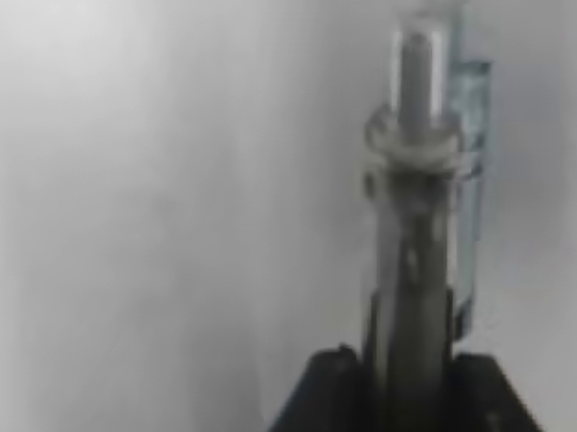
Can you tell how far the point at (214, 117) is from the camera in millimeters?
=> 169
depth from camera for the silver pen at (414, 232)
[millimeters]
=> 100
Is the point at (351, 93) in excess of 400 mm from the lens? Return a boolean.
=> false
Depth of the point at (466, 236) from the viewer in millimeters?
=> 179
